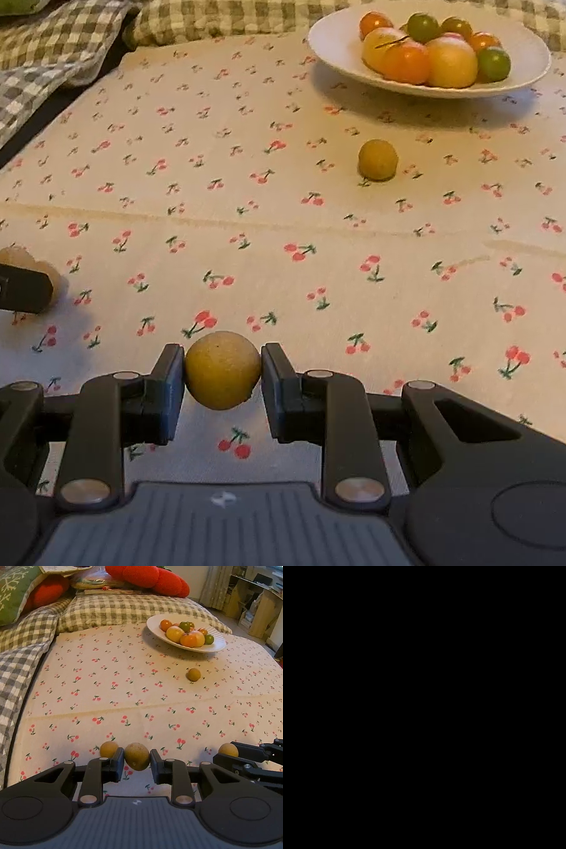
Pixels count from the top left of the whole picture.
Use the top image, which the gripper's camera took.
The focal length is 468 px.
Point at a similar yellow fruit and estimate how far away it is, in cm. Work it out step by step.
Pixel: (222, 368)
Opposite edges: (219, 330), (227, 410)
Size in pixels = √((227 − 219)² + (410 − 330)²) = 80 px
Real size ≈ 2.4 cm
Distance = focal length × real size ÷ size in pixels = 468 × 2.4 ÷ 80 = 14.0 cm
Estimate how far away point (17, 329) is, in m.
0.248
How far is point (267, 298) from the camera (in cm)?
23.2
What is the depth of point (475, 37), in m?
0.317
